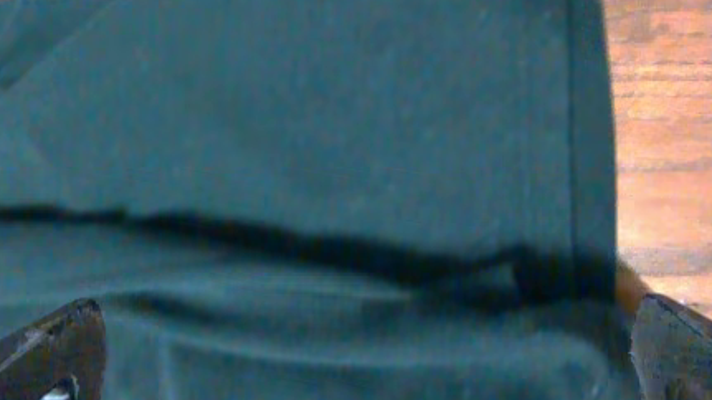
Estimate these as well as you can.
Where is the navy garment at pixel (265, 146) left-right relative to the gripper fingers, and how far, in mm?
Maybe 48 millimetres to the left.
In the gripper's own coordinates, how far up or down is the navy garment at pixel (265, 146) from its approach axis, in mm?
The gripper should go 35 millimetres down.
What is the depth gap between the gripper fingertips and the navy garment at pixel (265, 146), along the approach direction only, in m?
Roughly 0.159 metres ahead of the tips.
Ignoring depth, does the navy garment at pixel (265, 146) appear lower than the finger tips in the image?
No.
